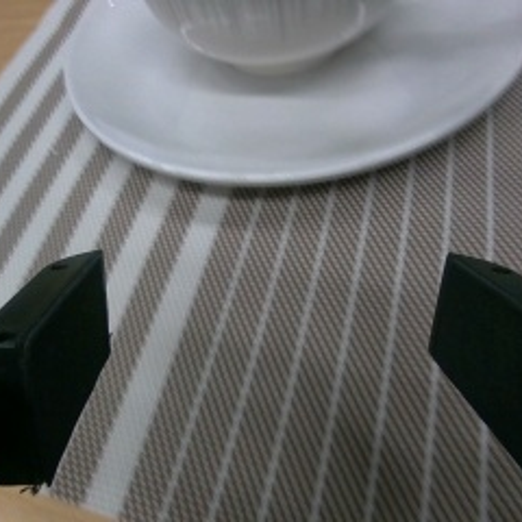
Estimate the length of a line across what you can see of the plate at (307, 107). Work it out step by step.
Actual span ≈ 16.9 cm
Edge pixels: (68, 93), (503, 93)
Span in the image = 503 − 68 = 435 px
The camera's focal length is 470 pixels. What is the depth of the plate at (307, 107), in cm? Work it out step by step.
Distance from the camera = focal length × actual span ÷ span in the image = 470 × 16.9 ÷ 435 = 18.3 cm
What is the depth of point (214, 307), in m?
0.156
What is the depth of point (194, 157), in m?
0.179
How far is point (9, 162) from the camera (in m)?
0.216
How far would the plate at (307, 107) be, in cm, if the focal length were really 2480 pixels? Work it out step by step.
Distance from the camera = focal length × actual span ÷ span in the image = 2480 × 16.9 ÷ 435 = 96.3 cm
